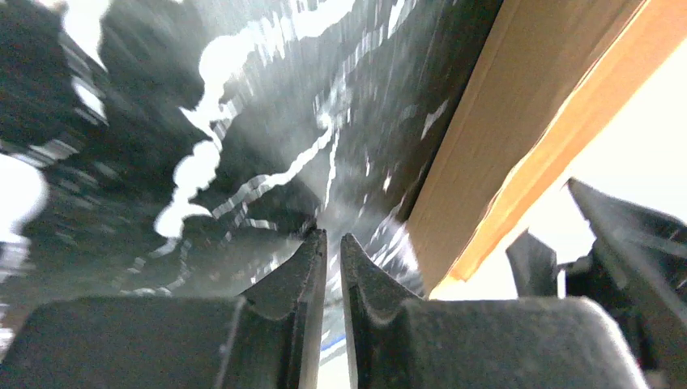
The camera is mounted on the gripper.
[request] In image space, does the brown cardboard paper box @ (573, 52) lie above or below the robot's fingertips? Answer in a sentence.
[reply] The brown cardboard paper box @ (573, 52) appears above the robot's fingertips in the image.
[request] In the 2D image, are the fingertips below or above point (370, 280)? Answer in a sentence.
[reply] In the 2D image, the fingertips are above point (370, 280).
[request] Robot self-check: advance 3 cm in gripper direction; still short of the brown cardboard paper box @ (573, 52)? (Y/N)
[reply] N
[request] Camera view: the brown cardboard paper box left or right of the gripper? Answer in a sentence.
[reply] To line up with the brown cardboard paper box, the gripper must shift right.
